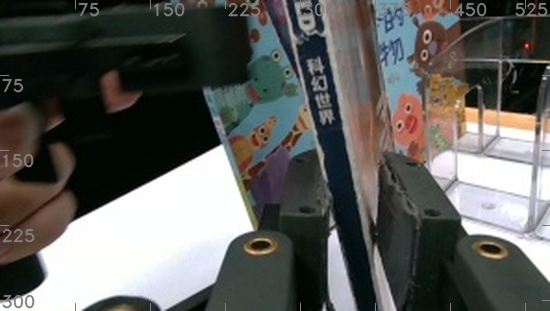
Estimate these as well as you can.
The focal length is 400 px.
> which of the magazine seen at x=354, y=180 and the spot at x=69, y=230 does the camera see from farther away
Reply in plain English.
My answer is the spot at x=69, y=230.
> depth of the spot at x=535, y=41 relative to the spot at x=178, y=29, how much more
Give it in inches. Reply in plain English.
7.2 inches farther.
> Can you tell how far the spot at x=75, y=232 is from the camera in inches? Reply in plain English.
The depth is 17.1 inches.
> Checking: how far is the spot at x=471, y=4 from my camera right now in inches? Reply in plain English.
It's 55.2 inches away.
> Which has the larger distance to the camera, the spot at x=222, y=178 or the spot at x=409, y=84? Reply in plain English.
It's the spot at x=222, y=178.
